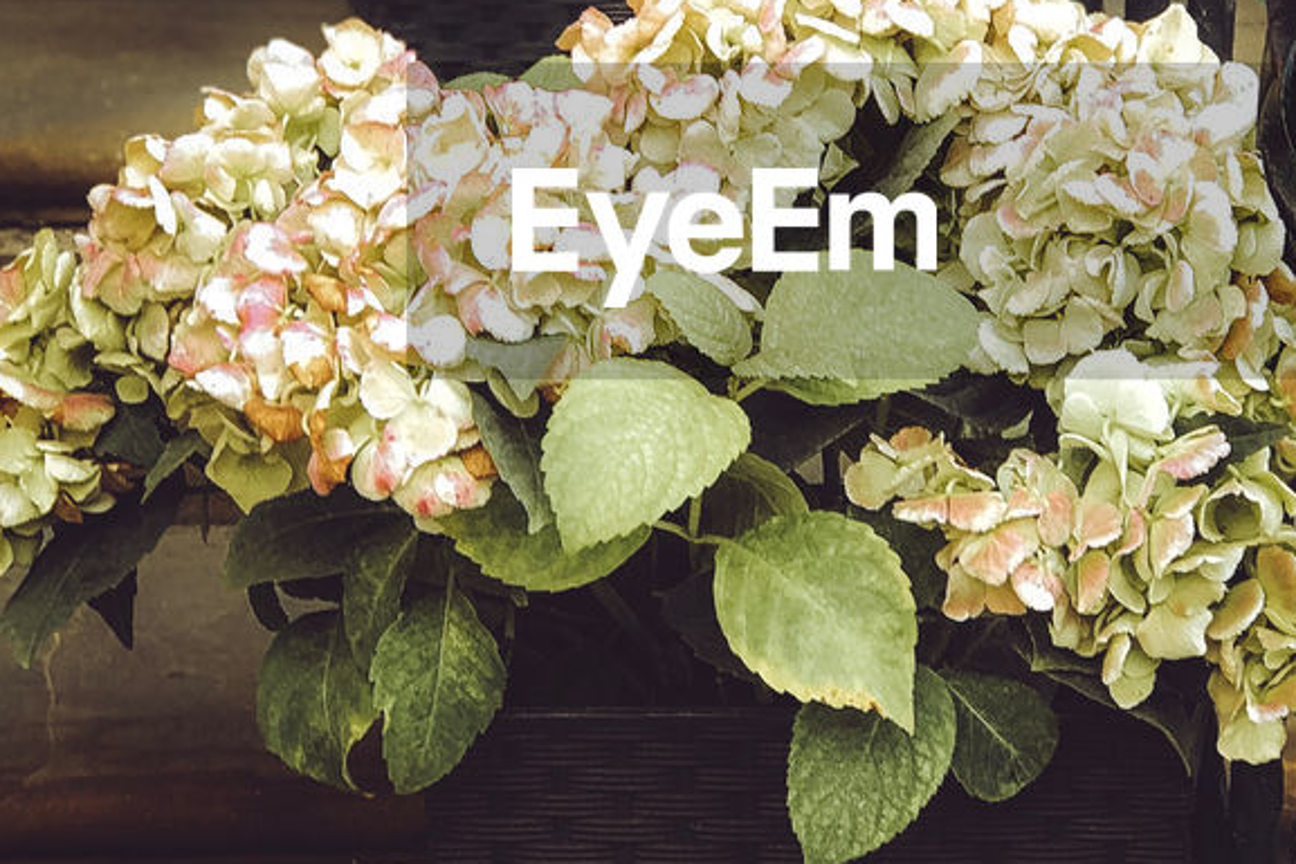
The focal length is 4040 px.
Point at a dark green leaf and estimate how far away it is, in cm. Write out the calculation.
Location: (434, 687)
Opposite edges: (418, 786), (452, 568)
Apparent size = √((452 − 418)² + (786 − 568)²) = 221 px
Actual size ≈ 8.2 cm
Depth = focal length × actual size / apparent size = 4040 × 8.2 / 221 = 149.9 cm
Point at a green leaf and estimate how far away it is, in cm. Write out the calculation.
Location: (865, 328)
Opposite edges: (760, 331), (982, 328)
Apparent size = √((982 − 760)² + (331 − 328)²) = 222 px
Actual size ≈ 8.1 cm
Depth = focal length × actual size / apparent size = 4040 × 8.1 / 222 = 147.4 cm
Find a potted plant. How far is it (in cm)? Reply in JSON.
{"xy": [728, 622], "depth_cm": 146.7}
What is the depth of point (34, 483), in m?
1.551
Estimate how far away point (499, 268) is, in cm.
147.7
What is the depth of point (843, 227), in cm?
152.3
